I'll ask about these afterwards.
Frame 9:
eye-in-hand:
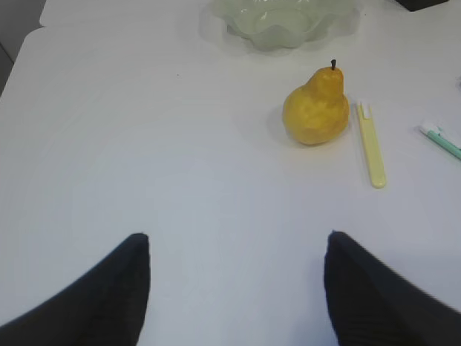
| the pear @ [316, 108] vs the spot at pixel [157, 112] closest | pear @ [316, 108] |
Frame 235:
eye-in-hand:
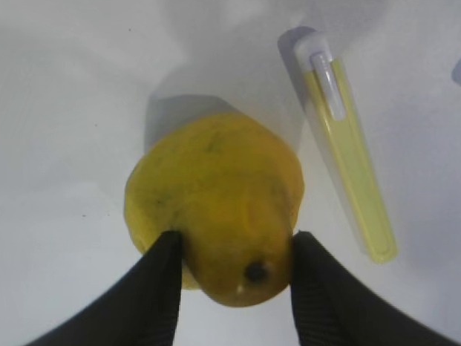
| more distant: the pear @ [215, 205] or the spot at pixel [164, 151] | spot at pixel [164, 151] |
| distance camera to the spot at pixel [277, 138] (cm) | 15 |
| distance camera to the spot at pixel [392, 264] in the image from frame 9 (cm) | 35 |
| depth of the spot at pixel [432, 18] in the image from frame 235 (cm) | 15 |
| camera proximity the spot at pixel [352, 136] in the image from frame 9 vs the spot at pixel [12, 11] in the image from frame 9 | spot at pixel [352, 136] in the image from frame 9 |
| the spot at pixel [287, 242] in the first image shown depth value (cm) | 37 |
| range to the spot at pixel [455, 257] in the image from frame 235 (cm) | 21 |
